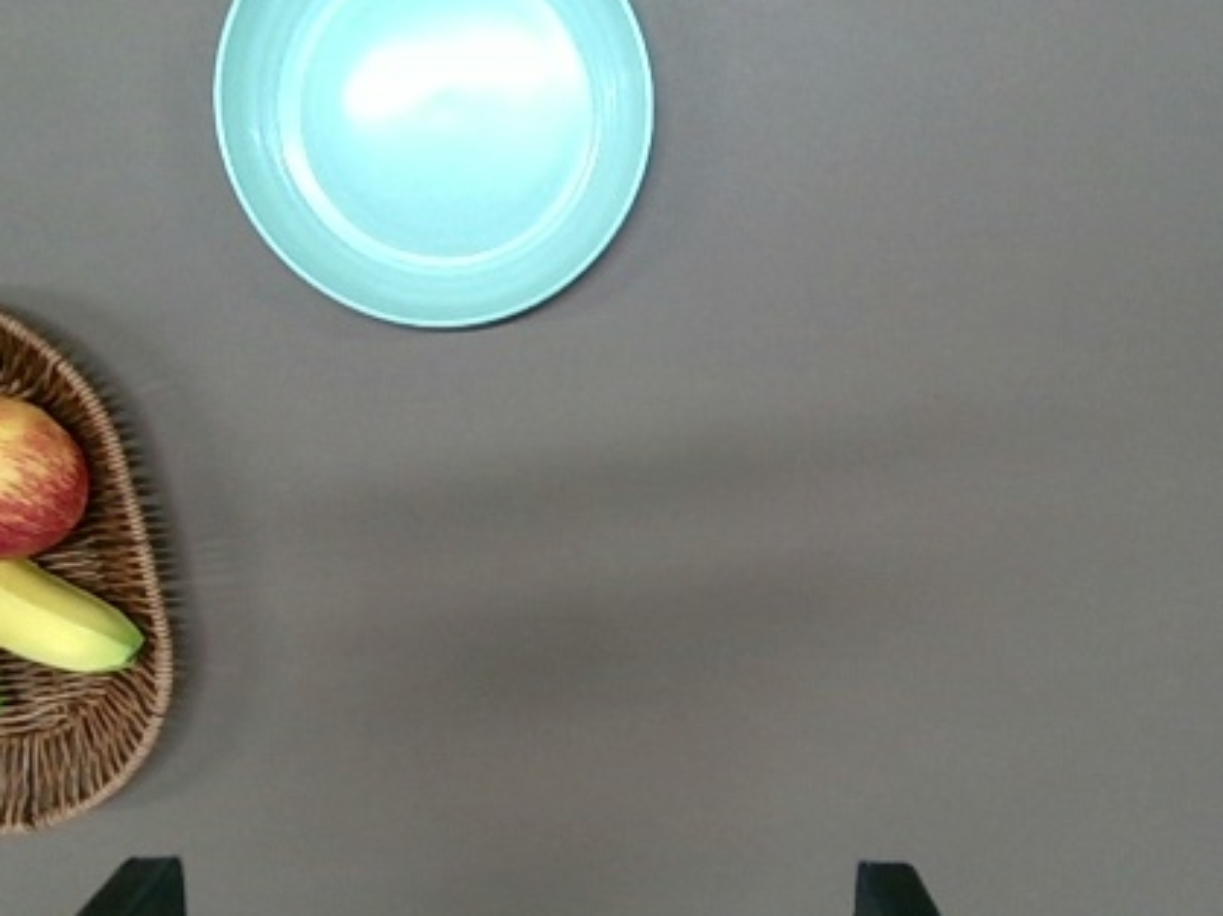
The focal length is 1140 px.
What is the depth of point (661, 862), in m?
0.62
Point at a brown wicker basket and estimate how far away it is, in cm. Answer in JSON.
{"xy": [71, 736], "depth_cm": 58.8}
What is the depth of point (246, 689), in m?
0.59
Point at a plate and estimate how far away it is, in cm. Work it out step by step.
Location: (433, 74)
Edges: (214, 99), (652, 99)
Apparent size = 652 - 214 = 438 px
Physical size: about 19.8 cm
Distance = focal length * physical size / apparent size = 1140 * 19.8 / 438 = 51.5 cm
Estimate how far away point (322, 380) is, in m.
0.56
